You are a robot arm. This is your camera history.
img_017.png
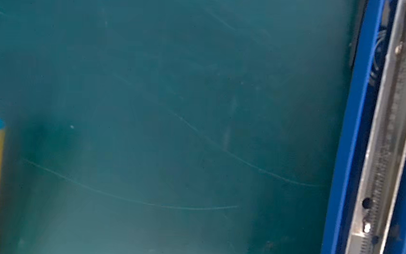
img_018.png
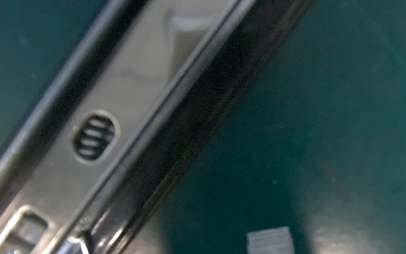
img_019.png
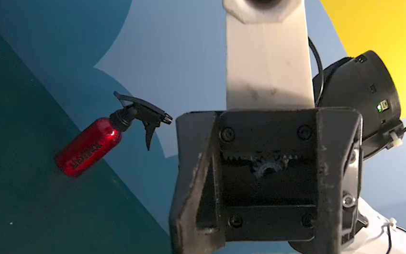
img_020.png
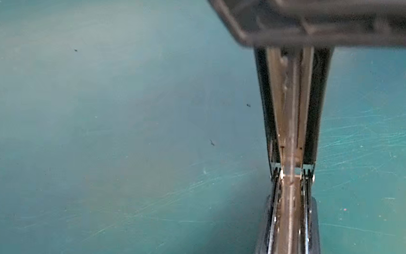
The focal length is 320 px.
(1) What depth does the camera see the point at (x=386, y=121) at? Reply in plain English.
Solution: It's roughly 236 millimeters from the lens.
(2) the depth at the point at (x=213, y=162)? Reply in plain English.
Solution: 212 millimeters.
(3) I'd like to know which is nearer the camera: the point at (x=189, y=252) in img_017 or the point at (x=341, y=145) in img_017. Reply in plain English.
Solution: The point at (x=341, y=145) in img_017, I think.
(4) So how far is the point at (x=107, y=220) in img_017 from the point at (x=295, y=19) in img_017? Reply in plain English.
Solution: My estimate is 106 millimeters.
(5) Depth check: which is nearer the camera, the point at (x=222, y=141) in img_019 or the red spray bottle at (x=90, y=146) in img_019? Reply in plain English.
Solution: The point at (x=222, y=141) in img_019, I think.
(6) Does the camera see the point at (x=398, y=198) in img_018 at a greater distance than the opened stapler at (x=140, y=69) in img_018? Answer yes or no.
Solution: yes
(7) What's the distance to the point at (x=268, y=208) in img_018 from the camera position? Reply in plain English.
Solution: 93 millimeters or so.
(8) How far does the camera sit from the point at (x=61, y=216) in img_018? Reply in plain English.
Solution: The point at (x=61, y=216) in img_018 sits about 68 millimeters away.
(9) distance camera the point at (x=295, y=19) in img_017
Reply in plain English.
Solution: That's 126 millimeters.
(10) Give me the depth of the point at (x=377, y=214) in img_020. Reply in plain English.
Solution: Roughly 187 millimeters from the viewpoint.
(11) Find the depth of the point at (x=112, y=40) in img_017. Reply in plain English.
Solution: The point at (x=112, y=40) in img_017 sits about 142 millimeters away.
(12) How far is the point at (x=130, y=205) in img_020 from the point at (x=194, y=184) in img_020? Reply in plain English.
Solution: Estimated: 37 millimeters.
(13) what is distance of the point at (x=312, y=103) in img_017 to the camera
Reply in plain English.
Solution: 123 millimeters, roughly.
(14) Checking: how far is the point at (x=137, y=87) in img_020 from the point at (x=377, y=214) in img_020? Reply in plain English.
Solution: roughly 187 millimeters
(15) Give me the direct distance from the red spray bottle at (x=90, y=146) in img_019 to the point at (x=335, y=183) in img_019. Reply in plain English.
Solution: Around 452 millimeters, point to point.
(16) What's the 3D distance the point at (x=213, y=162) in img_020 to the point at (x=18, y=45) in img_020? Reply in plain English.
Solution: About 166 millimeters.
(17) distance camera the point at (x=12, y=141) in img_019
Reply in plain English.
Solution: 535 millimeters or so.
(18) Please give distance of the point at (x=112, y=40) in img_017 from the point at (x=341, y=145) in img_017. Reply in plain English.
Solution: 97 millimeters or so.
